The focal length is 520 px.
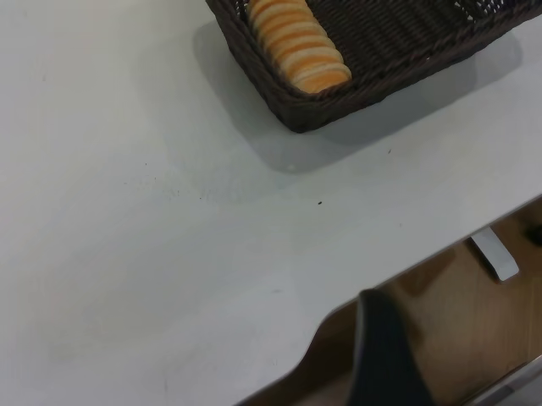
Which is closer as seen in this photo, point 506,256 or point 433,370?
point 433,370

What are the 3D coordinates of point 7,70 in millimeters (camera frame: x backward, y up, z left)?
(-511, 136, 263)

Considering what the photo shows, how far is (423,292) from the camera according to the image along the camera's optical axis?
132.0cm

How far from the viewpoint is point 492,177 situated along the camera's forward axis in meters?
0.49

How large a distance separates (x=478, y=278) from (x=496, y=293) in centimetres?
5.4

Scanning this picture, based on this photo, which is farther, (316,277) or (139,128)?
(139,128)

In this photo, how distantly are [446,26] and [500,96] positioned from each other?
9.2 cm

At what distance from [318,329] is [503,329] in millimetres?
1041

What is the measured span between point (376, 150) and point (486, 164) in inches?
4.08

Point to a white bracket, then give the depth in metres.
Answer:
[495, 253], 1.349 metres

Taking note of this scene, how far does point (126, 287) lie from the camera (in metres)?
0.43

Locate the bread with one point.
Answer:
(296, 42)

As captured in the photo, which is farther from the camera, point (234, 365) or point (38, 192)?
point (38, 192)

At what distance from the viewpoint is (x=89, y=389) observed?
15.60 inches

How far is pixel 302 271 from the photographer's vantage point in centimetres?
44.1

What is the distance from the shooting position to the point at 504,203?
0.48 m

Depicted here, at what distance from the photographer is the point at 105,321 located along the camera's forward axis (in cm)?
41.7

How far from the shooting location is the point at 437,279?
4.383ft

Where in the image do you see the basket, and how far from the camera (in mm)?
(288,101), 396 mm

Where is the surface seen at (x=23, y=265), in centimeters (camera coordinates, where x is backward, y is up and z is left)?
(-43.3, -4.6, 21.0)
